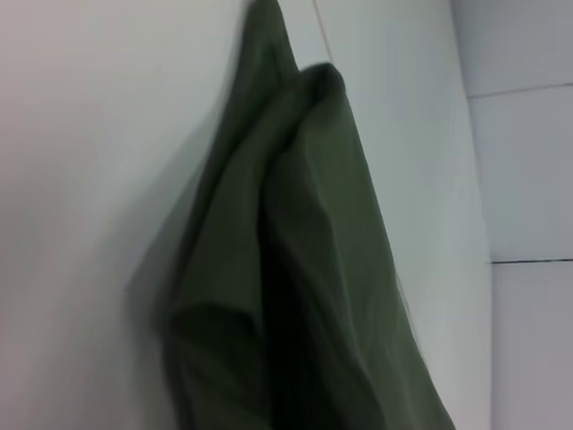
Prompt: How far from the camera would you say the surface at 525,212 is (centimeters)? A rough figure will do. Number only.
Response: 114

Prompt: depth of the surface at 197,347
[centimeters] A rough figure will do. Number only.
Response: 19

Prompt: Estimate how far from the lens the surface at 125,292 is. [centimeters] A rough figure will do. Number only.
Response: 18

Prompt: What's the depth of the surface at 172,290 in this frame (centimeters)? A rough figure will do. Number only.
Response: 20

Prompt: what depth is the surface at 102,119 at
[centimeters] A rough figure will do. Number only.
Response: 17

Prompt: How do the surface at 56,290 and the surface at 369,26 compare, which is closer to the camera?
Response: surface at 56,290

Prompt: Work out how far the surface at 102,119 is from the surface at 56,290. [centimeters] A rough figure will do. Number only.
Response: 5

